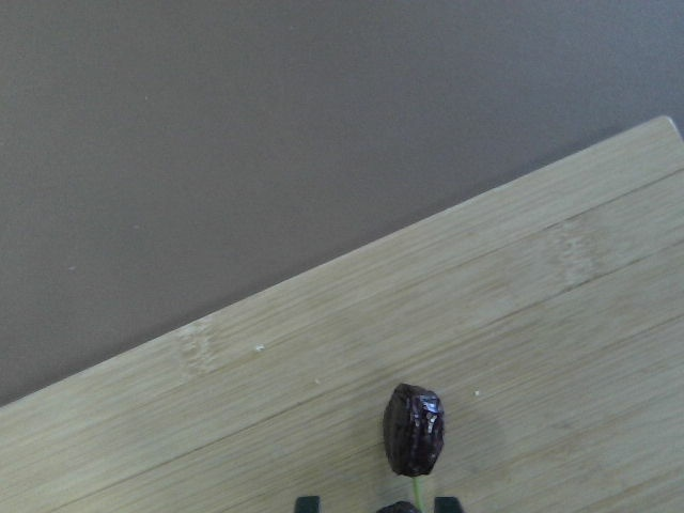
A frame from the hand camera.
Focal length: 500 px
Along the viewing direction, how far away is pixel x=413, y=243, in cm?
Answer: 18.7 centimeters
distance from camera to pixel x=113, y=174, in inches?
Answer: 8.0 inches
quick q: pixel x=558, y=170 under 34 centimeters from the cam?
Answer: yes
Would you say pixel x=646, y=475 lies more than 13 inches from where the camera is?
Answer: no
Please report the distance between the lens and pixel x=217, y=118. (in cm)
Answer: 20.3 centimeters
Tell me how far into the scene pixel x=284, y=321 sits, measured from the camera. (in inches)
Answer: 7.3 inches
